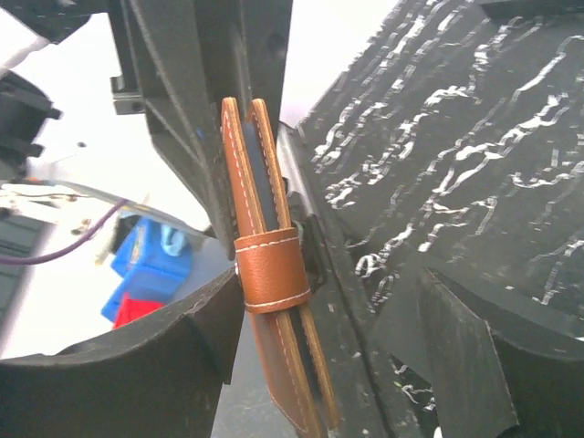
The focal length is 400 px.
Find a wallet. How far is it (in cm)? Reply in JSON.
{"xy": [269, 257], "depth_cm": 11.0}
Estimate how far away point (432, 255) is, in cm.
40.7
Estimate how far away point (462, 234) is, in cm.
39.0
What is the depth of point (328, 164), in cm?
61.9
